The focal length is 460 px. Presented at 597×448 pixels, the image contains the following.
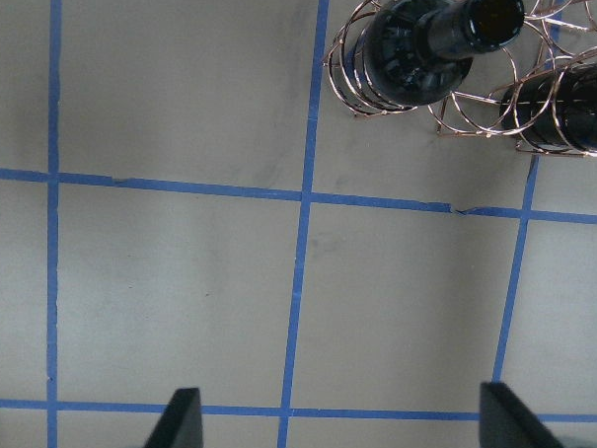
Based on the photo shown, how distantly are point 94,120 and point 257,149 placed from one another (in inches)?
6.08

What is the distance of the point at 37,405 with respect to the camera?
47.7 centimetres

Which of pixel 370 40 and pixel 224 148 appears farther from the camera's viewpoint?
pixel 224 148

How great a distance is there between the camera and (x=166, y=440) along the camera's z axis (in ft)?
0.371

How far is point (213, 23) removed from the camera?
42.6 centimetres

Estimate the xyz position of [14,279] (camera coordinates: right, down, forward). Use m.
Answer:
(-0.280, 0.055, 0.453)

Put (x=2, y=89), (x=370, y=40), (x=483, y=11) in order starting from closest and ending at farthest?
(x=483, y=11)
(x=370, y=40)
(x=2, y=89)

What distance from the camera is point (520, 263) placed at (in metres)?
0.494

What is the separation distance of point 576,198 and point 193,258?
411 millimetres

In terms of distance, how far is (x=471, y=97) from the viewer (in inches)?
17.80

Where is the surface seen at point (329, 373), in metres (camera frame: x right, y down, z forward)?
(0.033, 0.164, 0.498)

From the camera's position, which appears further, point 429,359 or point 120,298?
point 429,359

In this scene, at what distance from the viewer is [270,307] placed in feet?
1.573

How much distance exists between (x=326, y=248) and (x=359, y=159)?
0.097m

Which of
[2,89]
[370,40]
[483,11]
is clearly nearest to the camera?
[483,11]

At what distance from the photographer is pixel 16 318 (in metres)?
0.460

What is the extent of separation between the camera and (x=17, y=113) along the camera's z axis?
42.6 cm

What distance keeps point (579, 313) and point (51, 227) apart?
0.571m

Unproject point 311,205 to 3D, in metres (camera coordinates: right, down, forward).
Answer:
(0.013, -0.019, 0.464)

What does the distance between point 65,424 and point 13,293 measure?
5.93 inches

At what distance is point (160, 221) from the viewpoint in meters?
0.455

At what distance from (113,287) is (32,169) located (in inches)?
5.38
